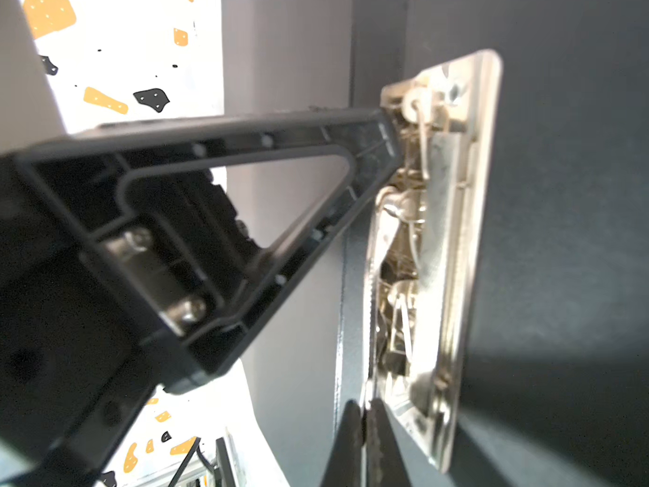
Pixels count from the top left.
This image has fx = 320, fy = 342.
nearer the camera, the point at x=136, y=477 or the point at x=76, y=171 = the point at x=76, y=171
the point at x=630, y=147 depth (from camera) = 4.0 cm
estimated depth of the point at x=504, y=229 = 6.1 cm
